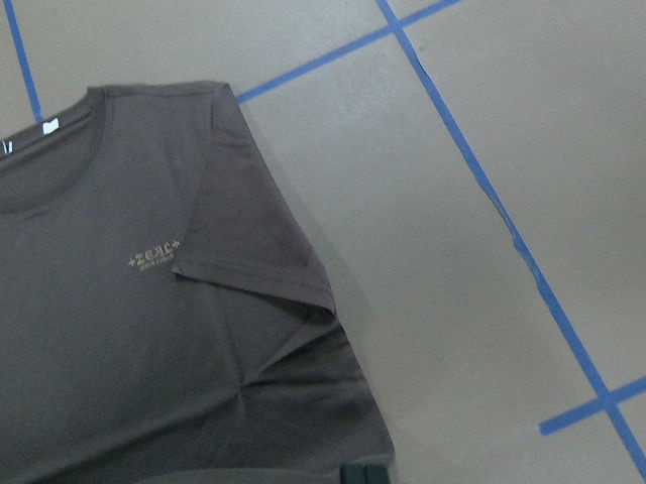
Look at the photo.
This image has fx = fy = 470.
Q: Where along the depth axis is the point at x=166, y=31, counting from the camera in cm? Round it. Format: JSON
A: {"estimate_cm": 53}
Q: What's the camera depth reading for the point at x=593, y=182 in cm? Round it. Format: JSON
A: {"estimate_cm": 42}
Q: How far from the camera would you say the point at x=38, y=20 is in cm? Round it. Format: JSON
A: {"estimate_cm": 56}
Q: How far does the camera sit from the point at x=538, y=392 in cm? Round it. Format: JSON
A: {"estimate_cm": 38}
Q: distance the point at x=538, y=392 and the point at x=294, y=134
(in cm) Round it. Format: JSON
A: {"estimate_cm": 32}
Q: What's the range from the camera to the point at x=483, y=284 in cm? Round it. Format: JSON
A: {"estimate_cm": 41}
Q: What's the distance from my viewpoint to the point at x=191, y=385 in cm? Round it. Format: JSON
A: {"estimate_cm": 42}
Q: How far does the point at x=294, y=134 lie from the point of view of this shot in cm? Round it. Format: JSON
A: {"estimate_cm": 47}
